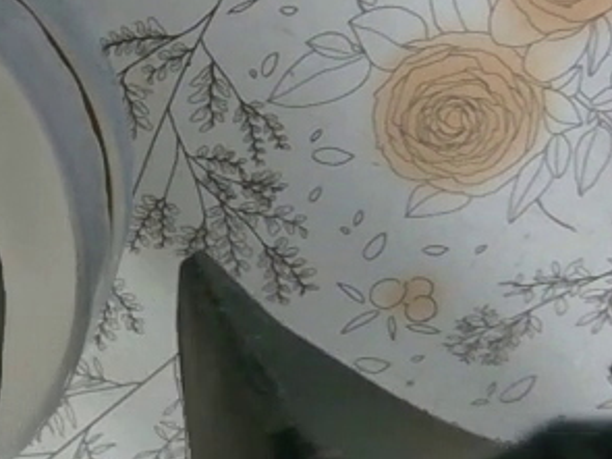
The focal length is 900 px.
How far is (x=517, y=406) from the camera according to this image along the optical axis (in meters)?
0.27

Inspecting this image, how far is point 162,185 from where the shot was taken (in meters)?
0.24

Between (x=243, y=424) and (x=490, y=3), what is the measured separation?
0.15 metres

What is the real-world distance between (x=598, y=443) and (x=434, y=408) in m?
0.23

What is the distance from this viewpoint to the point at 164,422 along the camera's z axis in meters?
0.27

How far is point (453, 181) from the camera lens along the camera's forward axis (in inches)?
9.37

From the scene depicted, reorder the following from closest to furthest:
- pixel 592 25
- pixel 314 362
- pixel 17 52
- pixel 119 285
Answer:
pixel 314 362
pixel 17 52
pixel 592 25
pixel 119 285

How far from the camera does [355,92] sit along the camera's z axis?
8.94 inches

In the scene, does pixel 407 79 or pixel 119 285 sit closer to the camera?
pixel 407 79

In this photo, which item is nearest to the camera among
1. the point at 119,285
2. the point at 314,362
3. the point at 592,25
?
the point at 314,362

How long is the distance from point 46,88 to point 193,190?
3.78 inches

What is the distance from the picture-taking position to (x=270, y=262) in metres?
0.25

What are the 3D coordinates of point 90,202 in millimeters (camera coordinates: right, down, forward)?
(-38, -5, 154)

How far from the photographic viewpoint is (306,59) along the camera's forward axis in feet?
0.73

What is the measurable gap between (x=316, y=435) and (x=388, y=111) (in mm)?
161

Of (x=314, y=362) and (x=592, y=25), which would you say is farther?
(x=592, y=25)

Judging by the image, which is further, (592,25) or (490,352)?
(490,352)

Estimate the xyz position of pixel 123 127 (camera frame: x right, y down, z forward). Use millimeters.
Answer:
(-46, -26, 224)

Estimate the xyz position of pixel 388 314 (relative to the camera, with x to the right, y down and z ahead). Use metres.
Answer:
(0.020, 0.022, 0.254)

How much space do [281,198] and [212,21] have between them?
0.164ft

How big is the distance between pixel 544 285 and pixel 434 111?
5.6cm

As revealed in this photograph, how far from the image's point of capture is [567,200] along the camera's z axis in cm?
24.1

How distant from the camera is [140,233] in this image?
243mm
